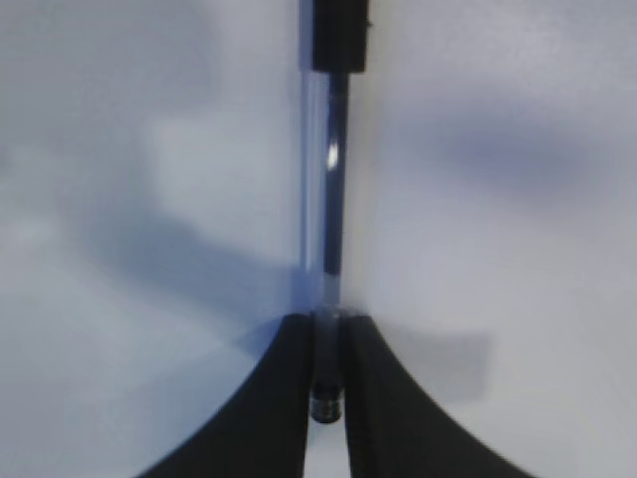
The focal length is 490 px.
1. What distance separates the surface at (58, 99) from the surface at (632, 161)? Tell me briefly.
The distance from the surface at (58, 99) to the surface at (632, 161) is 117 mm.
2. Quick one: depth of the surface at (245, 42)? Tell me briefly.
The range from the camera to the surface at (245, 42) is 94 mm.
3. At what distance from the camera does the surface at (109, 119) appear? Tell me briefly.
The estimated depth of the surface at (109, 119) from the camera is 99 mm.
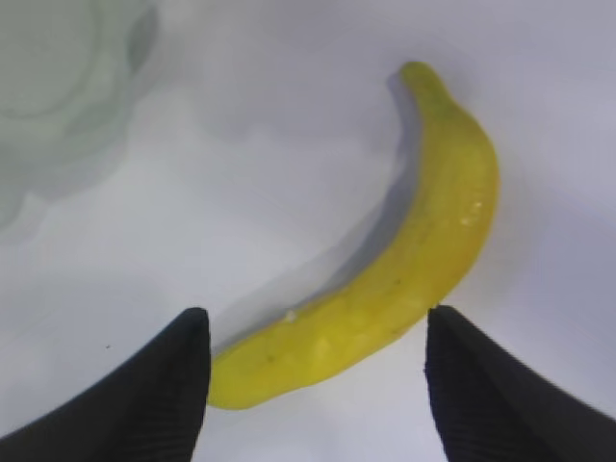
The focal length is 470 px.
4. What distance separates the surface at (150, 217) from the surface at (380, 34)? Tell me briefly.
The distance from the surface at (150, 217) to the surface at (380, 34) is 159 mm.
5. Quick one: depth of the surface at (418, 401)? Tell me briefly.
The range from the camera to the surface at (418, 401) is 242 mm.
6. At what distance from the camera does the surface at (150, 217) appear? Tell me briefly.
The estimated depth of the surface at (150, 217) from the camera is 269 mm.
